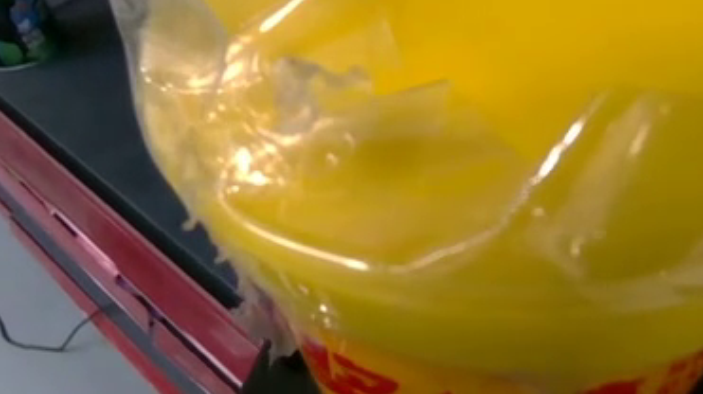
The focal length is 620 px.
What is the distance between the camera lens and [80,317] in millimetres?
1419

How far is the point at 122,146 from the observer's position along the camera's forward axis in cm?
44.7

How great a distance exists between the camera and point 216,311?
13.73 inches

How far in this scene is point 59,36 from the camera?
54.3cm

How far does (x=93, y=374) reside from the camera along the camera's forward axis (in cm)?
134.4

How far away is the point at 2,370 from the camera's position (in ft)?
4.61

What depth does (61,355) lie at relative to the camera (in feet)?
4.56

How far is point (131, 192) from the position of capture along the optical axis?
0.41m
